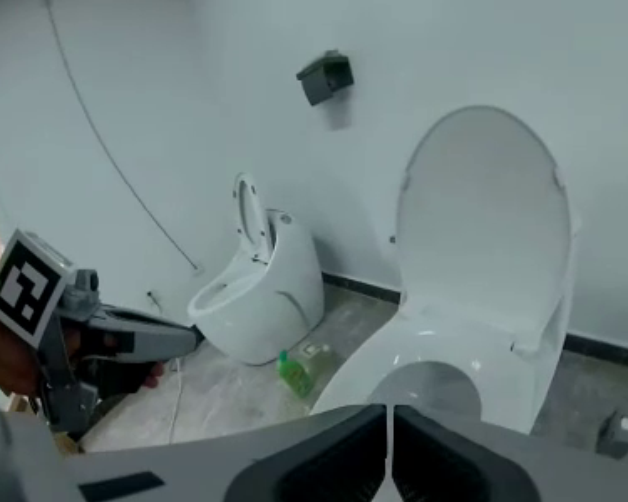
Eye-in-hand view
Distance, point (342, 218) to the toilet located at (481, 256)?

approximately 85.8 cm

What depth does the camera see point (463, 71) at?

approximately 51.5 cm

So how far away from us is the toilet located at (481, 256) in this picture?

approximately 39.4 cm

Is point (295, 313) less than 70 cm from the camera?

nope

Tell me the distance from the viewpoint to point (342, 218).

approximately 121.9 cm

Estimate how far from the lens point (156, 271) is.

approximately 160.4 cm

